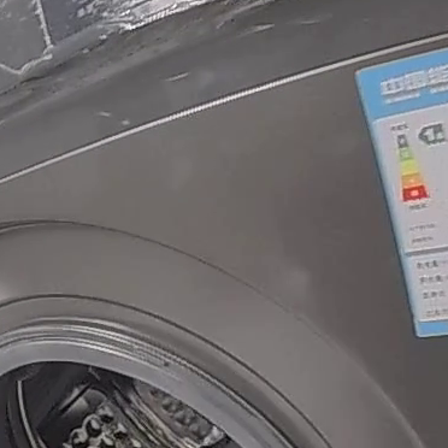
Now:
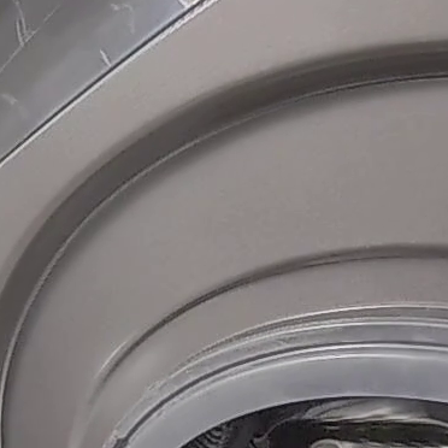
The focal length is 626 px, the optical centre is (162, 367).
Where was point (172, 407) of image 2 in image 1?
out of view
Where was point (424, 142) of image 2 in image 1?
[97, 256]
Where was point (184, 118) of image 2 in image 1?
out of view
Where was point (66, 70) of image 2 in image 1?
out of view
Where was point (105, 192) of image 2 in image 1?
out of view
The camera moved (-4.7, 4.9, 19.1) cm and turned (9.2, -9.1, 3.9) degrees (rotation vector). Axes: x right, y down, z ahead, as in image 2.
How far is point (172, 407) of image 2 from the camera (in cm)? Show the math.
In image 1: out of view, so can't triangulate
Estimated depth ≈ 22.0 cm
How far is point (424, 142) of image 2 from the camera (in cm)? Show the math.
In image 1: (97, 256)
Lens distortion: too large to triangulate
Estimated depth ≈ 13.9 cm
